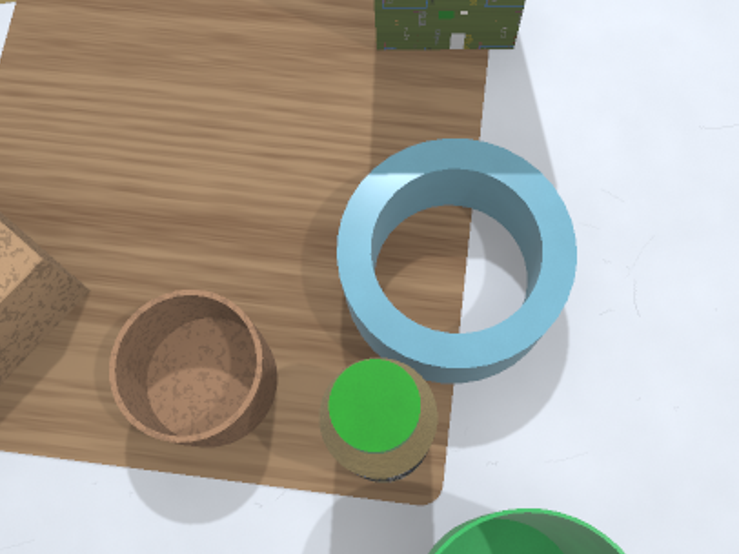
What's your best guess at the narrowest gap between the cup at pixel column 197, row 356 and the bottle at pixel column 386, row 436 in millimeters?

32

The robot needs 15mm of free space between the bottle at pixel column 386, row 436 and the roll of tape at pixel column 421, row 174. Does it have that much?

No.

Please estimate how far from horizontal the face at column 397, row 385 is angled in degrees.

0

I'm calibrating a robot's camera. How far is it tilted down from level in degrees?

75

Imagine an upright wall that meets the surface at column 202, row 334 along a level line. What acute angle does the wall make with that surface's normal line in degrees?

0

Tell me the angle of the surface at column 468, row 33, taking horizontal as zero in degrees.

90

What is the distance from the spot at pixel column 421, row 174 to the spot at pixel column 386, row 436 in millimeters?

147

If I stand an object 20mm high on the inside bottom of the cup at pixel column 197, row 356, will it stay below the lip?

Yes.

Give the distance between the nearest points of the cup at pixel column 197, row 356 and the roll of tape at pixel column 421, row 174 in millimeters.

41

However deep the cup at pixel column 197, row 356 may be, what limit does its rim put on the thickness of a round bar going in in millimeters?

60

